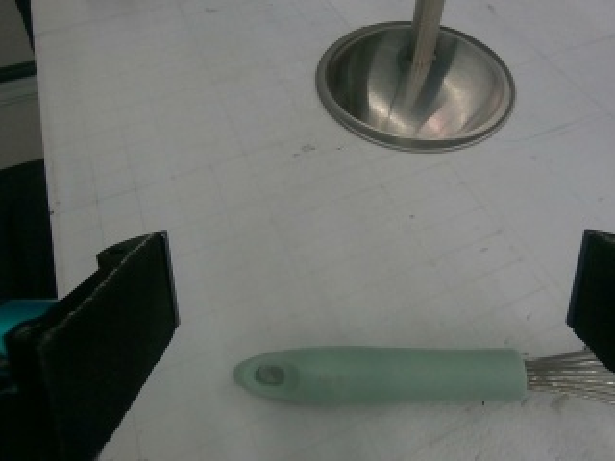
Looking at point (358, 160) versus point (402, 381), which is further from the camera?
point (358, 160)

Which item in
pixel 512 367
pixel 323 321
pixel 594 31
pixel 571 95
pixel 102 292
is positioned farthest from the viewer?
pixel 594 31

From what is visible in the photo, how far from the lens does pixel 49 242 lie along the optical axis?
0.388 metres

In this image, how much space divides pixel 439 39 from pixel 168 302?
0.307m

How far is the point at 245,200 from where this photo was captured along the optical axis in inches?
9.94

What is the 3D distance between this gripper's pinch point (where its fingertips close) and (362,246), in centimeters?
12.1

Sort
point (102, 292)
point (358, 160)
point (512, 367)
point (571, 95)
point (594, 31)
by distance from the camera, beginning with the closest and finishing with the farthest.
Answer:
point (102, 292) → point (512, 367) → point (358, 160) → point (571, 95) → point (594, 31)

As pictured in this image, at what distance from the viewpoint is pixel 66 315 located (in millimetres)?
62

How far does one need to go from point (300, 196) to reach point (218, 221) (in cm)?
5.1

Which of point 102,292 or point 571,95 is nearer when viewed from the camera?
point 102,292

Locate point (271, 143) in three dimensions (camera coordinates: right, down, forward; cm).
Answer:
(-2.3, -5.8, 27.8)

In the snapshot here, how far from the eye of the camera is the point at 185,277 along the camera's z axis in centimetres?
22.6

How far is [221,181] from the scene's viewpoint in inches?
10.31

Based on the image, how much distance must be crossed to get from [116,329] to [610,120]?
1.089ft

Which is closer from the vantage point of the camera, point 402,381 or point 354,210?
point 402,381

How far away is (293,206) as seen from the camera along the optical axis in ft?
0.816

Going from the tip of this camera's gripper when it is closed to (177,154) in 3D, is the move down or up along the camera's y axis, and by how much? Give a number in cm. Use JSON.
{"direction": "up", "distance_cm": 5.6}

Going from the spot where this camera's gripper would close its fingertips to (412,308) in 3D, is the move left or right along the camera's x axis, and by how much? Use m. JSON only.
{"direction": "right", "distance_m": 0.040}

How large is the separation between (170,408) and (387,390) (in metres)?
0.097

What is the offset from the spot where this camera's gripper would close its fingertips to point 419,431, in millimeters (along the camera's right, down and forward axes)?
(36, 82, 69)

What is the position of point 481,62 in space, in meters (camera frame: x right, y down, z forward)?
(0.129, -0.125, 0.303)

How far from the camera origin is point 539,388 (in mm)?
187

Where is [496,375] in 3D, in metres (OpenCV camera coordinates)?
(0.081, 0.062, 0.174)

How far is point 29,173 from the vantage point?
1.431ft

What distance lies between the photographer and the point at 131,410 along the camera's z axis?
190mm

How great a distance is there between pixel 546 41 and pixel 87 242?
36.7 centimetres

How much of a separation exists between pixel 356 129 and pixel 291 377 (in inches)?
6.65
